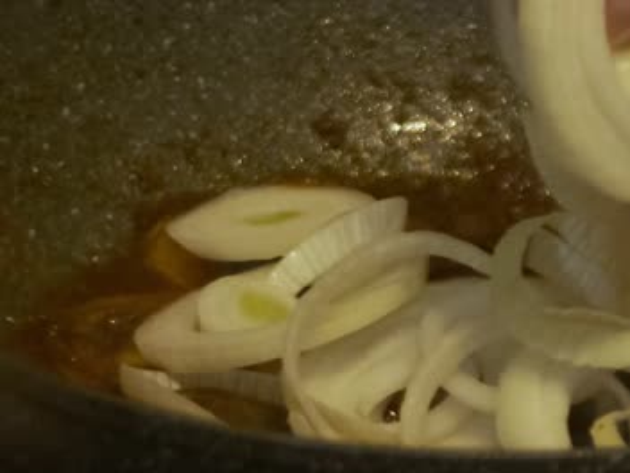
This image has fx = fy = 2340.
| the onion with green center at [260, 221] overall length (cm) | 4.9 |
| the sliced onion at [267, 339] max extent (cm) | 6.5 |
| spatial distance the onion with green center at [260, 221] to the sliced onion at [267, 339] (cm) | 6.2 |
| the onion with green center at [260, 221] observed depth (cm) | 56.6 |
